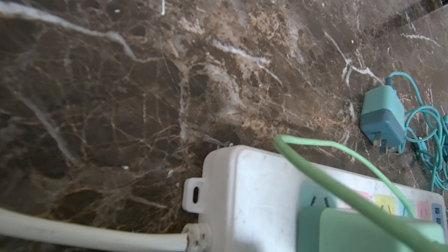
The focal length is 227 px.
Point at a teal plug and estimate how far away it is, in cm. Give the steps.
Location: (381, 118)
Edges: (370, 90), (394, 146)
Apparent size = √((394 - 370)² + (146 - 90)²) = 61 px
Real size ≈ 5.8 cm
Distance = focal length · real size / apparent size = 227 · 5.8 / 61 = 21.6 cm
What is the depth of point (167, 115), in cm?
11.4
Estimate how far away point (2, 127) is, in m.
0.079
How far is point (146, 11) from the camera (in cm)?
11.5
